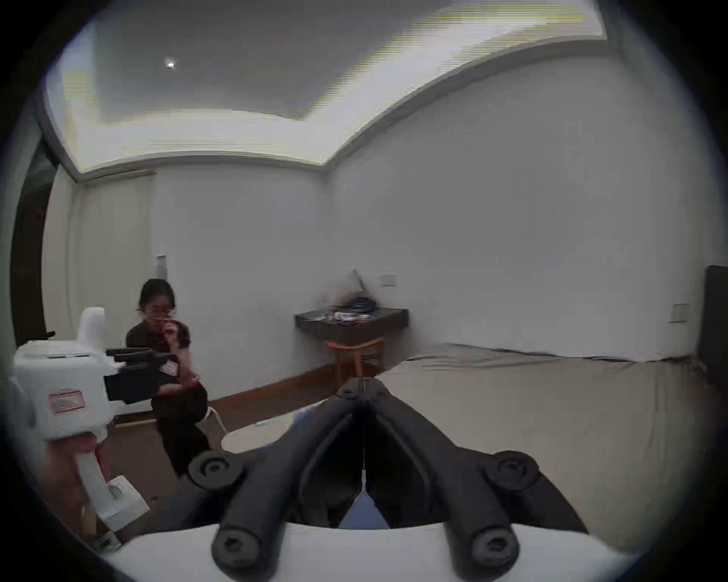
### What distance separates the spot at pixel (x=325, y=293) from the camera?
About 225.7 centimeters.

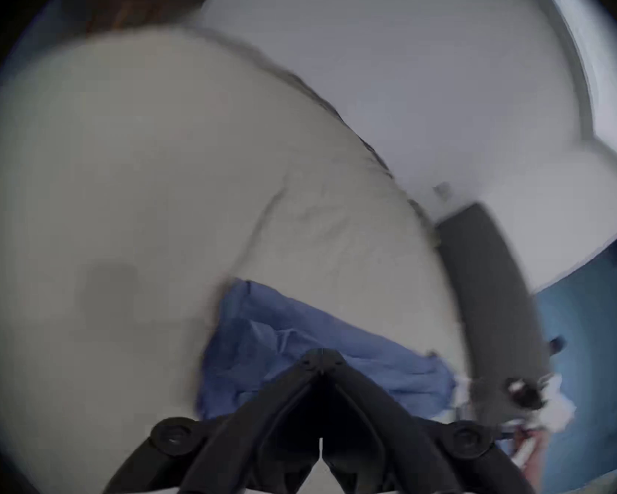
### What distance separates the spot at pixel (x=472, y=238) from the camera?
About 118.6 centimeters.

